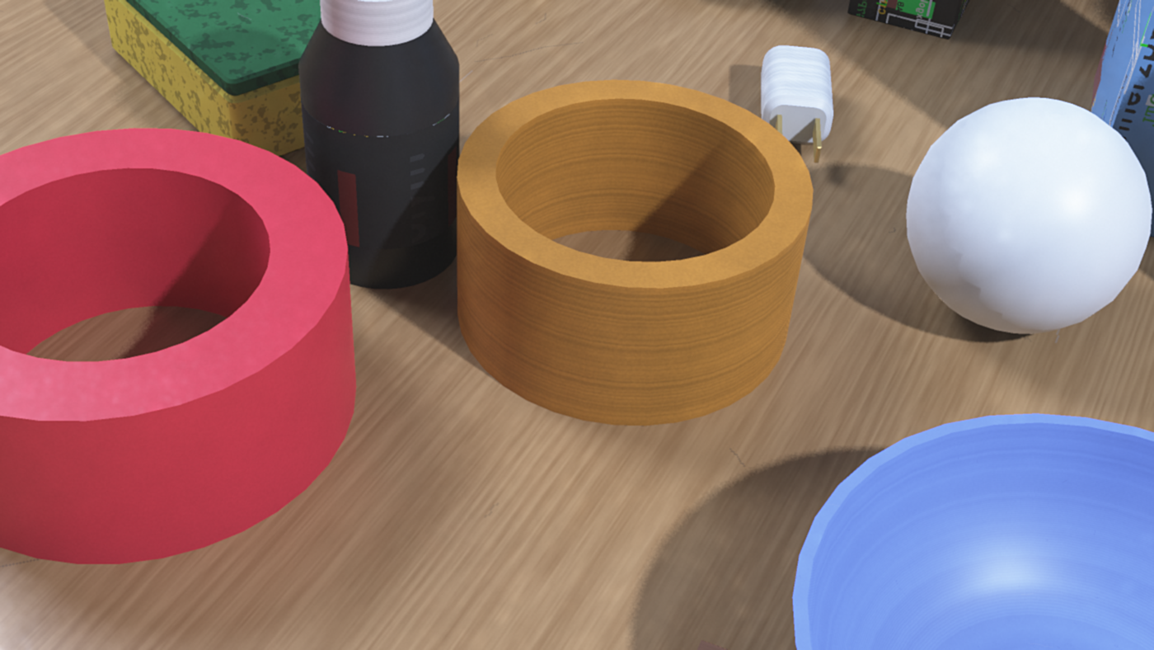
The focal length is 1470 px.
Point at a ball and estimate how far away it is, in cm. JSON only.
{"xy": [1029, 215], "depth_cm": 38.8}
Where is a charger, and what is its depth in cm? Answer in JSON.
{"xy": [798, 95], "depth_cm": 49.1}
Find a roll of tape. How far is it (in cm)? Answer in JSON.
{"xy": [194, 402], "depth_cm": 32.7}
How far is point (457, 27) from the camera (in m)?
0.55
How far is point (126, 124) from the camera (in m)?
0.49
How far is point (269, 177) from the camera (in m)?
0.39
